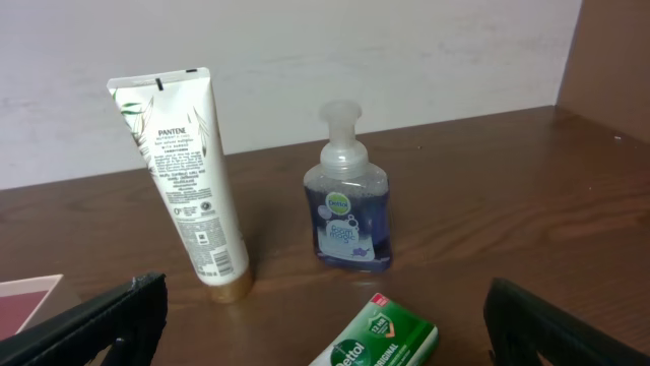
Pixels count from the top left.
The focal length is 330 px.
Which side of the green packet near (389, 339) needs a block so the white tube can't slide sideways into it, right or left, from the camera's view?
left
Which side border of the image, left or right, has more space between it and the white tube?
right
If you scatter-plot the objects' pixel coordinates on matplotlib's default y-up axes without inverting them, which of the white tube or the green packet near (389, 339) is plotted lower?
the white tube
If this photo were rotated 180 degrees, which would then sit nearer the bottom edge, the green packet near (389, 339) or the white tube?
the white tube
